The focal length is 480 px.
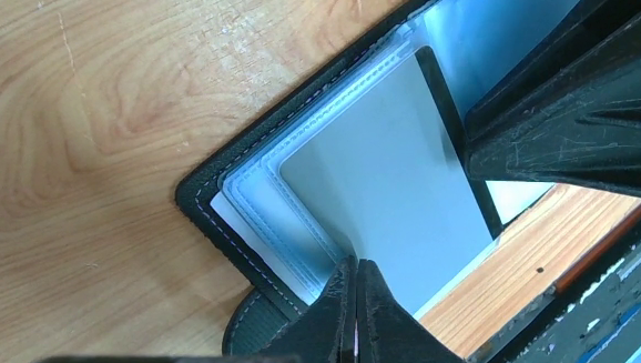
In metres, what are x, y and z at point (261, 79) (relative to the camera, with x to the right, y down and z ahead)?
(-0.015, -0.025, 0.124)

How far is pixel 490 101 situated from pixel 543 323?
17.2 cm

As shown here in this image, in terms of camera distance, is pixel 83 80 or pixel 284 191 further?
pixel 284 191

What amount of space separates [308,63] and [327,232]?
0.048m

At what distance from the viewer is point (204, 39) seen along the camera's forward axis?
0.374 feet

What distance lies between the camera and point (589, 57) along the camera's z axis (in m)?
0.118

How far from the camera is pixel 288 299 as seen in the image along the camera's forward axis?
14.4 centimetres

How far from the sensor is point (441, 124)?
14.7 centimetres

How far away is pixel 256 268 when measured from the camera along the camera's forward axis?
0.447 feet

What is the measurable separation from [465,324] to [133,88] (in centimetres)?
16.9

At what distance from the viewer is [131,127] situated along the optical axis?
11.3 centimetres

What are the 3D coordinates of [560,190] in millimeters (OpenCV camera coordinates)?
(110, 4, 211)

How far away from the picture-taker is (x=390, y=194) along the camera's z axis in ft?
0.482

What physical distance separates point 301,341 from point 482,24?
110 millimetres

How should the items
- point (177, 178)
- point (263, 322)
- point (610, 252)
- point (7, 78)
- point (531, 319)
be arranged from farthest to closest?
1. point (610, 252)
2. point (531, 319)
3. point (263, 322)
4. point (177, 178)
5. point (7, 78)

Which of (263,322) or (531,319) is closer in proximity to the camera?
(263,322)

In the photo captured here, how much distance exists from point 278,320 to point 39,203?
0.245ft

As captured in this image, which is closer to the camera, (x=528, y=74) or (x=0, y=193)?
(x=0, y=193)

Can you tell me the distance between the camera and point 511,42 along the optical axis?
15.2cm

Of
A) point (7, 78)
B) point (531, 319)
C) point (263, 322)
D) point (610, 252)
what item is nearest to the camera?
point (7, 78)

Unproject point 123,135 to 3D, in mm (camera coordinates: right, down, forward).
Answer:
(-44, -10, 113)

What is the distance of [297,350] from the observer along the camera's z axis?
0.079 m

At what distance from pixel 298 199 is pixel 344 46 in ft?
0.142
